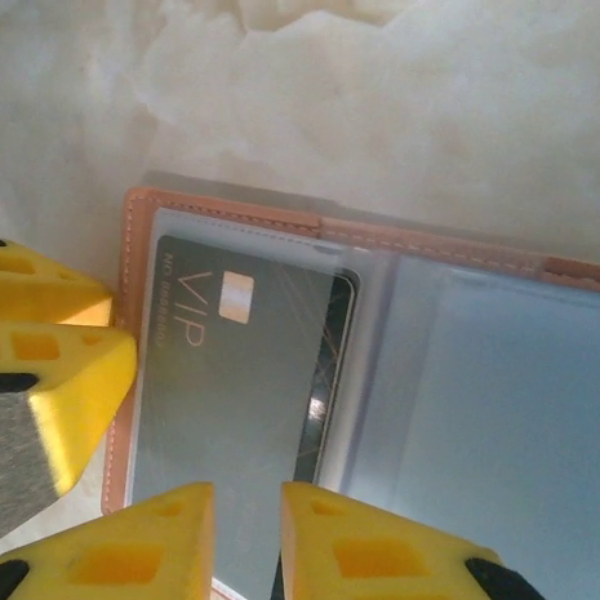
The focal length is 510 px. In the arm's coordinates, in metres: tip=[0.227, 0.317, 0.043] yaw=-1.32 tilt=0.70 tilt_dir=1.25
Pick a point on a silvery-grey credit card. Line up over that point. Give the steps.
Silvery-grey credit card: at (247, 329)
Spot straight below the gripper: (311, 464)
Gap right in the picture ≈ -0.017 m
Gap up in the picture ≈ 0.029 m
Picture right, in the arm's axes = (cos(yaw), sin(yaw)) = (cos(-1.32), sin(-1.32)) = (0.248, -0.969)
Picture up, in the arm's axes = (-sin(yaw), cos(yaw)) = (0.969, 0.248)
Move = gap right × picture right + gap up × picture up = -0.017 × (0.248, -0.969) + 0.029 × (0.969, 0.248) = (0.024, 0.024) m
Goal = tip + move = (0.227, 0.317) + (0.024, 0.024) = (0.251, 0.341) m
Length of the move = √(0.024² + 0.024²) = 0.034 m
Lined up before the move (within 0.02 m)? 0.034 ≥ 0.02, so no
